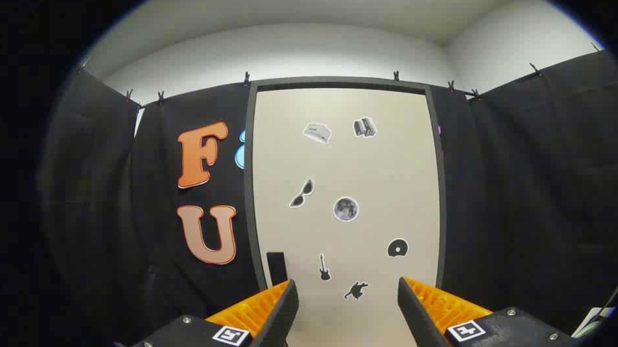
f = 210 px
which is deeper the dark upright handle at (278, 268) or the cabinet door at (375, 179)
the cabinet door
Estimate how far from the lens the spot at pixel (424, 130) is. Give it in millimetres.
384 millimetres
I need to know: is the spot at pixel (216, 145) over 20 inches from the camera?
yes
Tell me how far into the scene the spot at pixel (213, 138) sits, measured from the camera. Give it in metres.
0.903 metres
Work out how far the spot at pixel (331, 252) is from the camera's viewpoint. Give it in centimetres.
34.1 centimetres
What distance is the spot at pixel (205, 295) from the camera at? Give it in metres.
0.765 metres
